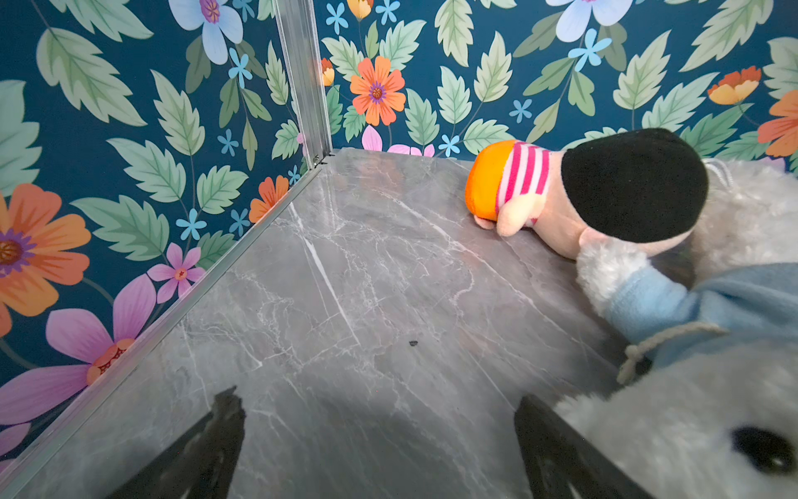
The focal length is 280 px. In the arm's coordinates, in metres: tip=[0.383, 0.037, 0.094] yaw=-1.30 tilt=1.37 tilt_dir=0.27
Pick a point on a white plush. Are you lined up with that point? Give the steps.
White plush: pixel (663, 427)
Going straight down, the gripper lands at: (389, 482)
Gap right in the picture ≈ 0.092 m
Gap up in the picture ≈ -0.005 m, ignoring height (the point only appears above the landing spot because of the viewpoint)
Picture right, in the arm's axes = (cos(yaw), sin(yaw)) = (cos(-1.30), sin(-1.30)) = (0.267, -0.964)
Picture up, in the arm's axes = (-sin(yaw), cos(yaw)) = (0.964, 0.267)
Move = gap right × picture right + gap up × picture up = 0.092 × (0.267, -0.964) + (-0.005) × (0.964, 0.267) = (0.020, -0.090) m
New position = tip + move = (0.383, 0.037) + (0.020, -0.090) = (0.403, -0.053) m
Distance to move = √(0.020² + (-0.090)²) = 0.092 m
Lined up (within 0.02 m)? 0.092 ≥ 0.02, so no
